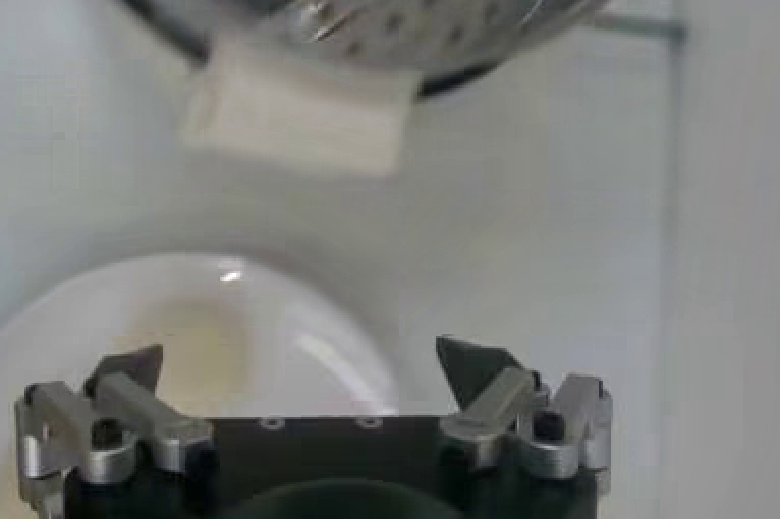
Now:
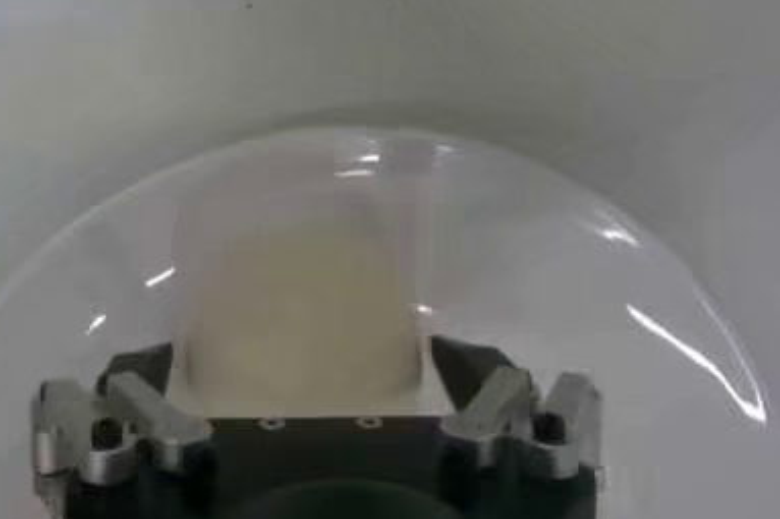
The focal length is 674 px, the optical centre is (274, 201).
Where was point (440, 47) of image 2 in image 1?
[290, 216]
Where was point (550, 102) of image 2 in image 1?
[342, 257]
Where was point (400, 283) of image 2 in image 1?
[242, 337]
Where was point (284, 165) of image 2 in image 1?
[194, 264]
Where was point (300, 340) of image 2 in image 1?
[183, 357]
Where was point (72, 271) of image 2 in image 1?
[71, 296]
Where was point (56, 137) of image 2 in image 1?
[75, 221]
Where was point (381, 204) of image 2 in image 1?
[240, 294]
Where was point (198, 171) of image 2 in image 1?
[149, 258]
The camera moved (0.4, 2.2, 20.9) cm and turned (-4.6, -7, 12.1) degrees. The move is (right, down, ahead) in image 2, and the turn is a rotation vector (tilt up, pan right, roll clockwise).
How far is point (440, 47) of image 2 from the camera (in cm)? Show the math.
Match in image 1: (290, 216)
Lens distortion: small
With the camera's turn undone = (290, 216) rotated by (4.6, 7, -12.1) degrees = (370, 150)
Disparity in y = 150 − 47 = 103 px
Pixels from centre = 150 − 201 = -51 px
Depth = (focal length × move down − pixels from centre × move ahead) ÷ disparity = (674 × 2.2 − (-51) × 20.9) ÷ 103 = (1482.8 − (-1065.9)) ÷ 103 = 2548.7 ÷ 103 = 24.7 cm
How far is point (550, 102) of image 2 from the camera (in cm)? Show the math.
Match in image 1: (342, 257)
Lens distortion: small
With the camera's turn undone = (342, 257) rotated by (4.6, 7, -12.1) degrees = (431, 179)
Disparity in x = 431 − 550 = -119 px
Pixels from centre = 431 − 274 = 157 px
Depth = (focal length × move right − pixels from centre × move ahead) ÷ disparity = (674 × 0.4 − 157 × 20.9) ÷ (-119) = (269.6 − 3281.3) ÷ (-119) = -3011.7 ÷ (-119) = 25.3 cm
